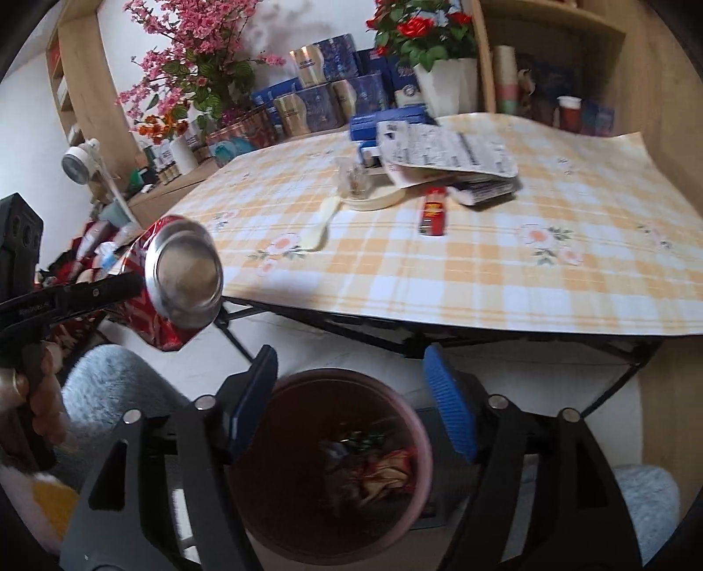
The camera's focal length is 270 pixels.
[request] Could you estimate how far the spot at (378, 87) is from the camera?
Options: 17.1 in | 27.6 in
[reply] 27.6 in
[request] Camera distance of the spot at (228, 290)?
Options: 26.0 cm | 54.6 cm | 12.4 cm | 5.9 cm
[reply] 26.0 cm
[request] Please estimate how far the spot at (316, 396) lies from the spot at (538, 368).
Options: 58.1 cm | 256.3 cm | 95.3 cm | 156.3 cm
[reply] 58.1 cm
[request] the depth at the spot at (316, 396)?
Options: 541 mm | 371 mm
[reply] 371 mm
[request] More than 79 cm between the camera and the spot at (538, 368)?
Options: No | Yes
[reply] No
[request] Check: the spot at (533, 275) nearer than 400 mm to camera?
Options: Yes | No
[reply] Yes
